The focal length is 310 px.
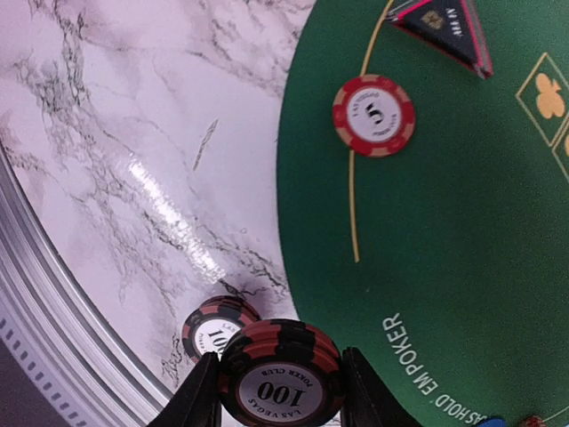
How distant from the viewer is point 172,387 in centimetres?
16.8

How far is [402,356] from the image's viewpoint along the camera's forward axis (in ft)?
0.515

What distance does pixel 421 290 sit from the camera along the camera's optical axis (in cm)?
15.3

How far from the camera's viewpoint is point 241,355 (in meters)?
0.080

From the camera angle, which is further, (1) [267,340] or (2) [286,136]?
(2) [286,136]

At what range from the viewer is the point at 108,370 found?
0.172m

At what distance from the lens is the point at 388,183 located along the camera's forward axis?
0.489 feet

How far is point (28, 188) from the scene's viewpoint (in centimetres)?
16.1

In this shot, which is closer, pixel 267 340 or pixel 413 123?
pixel 267 340

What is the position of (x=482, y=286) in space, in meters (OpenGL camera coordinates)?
(0.123, -0.045, -0.152)

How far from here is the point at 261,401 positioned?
0.081 meters

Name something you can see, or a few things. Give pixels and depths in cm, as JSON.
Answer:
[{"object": "round green mat", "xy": [444, 231], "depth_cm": 15.0}, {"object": "red chip", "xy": [373, 115], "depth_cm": 13.3}, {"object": "black-and-red triangular marker", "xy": [442, 25], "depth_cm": 13.5}, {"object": "dark chip", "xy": [283, 384], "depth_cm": 8.0}]

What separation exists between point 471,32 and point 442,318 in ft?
0.557

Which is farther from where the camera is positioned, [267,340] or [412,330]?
[412,330]

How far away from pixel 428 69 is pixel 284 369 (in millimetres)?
160

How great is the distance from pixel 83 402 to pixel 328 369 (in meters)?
0.220

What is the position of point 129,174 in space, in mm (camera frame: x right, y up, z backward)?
(-83, 20, -157)

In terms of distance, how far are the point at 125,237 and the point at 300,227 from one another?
9.9 cm
